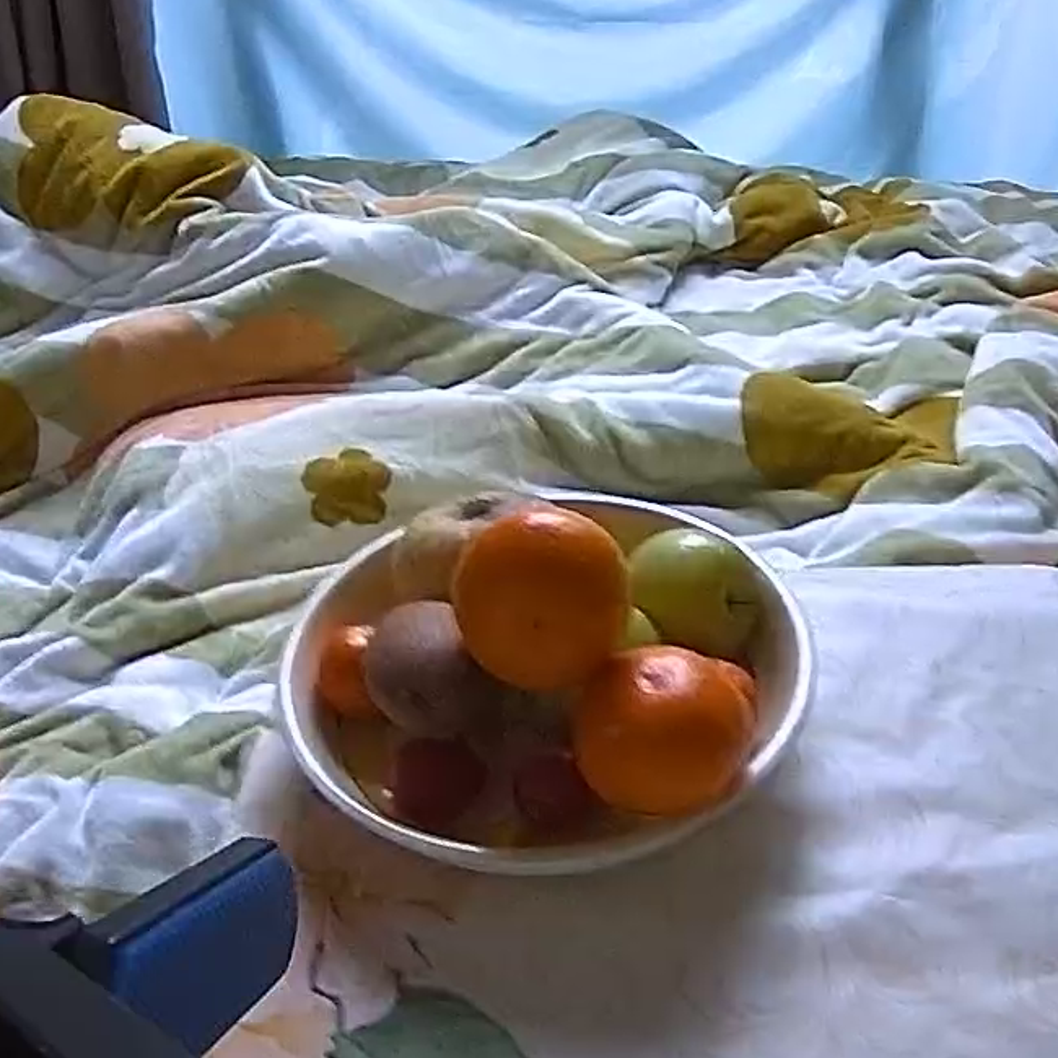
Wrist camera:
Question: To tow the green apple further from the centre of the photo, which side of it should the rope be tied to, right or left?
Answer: right

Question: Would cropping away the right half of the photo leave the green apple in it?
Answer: no

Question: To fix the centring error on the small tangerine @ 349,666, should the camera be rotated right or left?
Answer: left

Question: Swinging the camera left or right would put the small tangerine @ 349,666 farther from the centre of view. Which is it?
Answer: right

